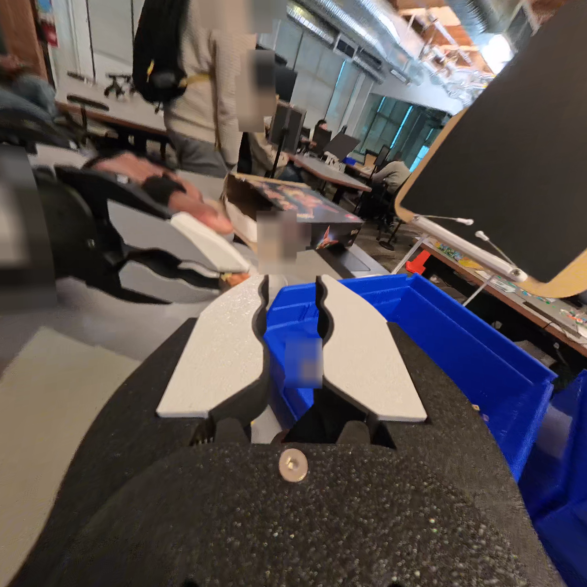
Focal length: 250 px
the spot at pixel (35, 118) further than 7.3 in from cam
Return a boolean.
True

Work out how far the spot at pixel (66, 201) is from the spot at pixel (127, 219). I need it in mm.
36 mm.

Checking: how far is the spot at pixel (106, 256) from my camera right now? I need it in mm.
171 mm.

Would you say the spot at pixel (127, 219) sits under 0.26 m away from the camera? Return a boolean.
True

